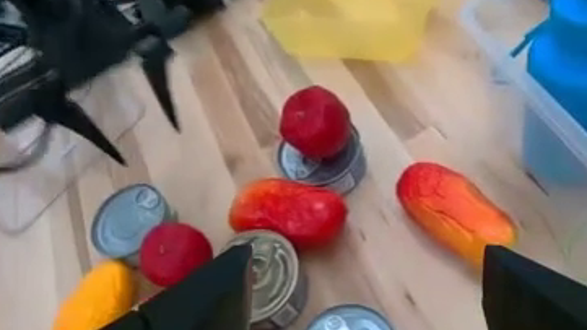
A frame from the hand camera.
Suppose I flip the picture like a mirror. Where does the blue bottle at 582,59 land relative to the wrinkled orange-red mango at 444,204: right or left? left
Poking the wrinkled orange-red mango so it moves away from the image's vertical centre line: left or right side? left
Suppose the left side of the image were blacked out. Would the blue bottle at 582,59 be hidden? no
